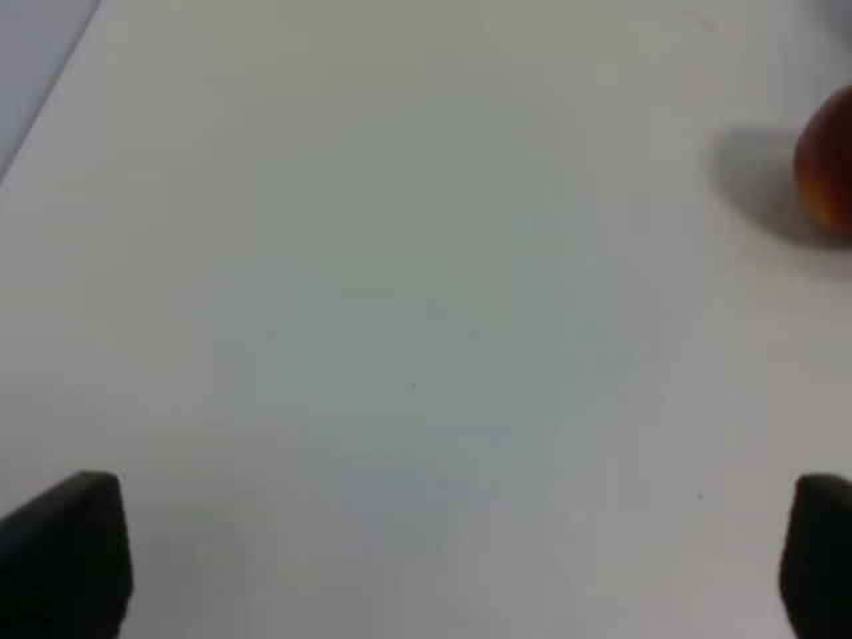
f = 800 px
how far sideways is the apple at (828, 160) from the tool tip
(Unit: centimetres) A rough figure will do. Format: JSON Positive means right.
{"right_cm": 19}
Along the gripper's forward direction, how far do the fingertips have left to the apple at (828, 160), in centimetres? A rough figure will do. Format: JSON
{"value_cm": 29}
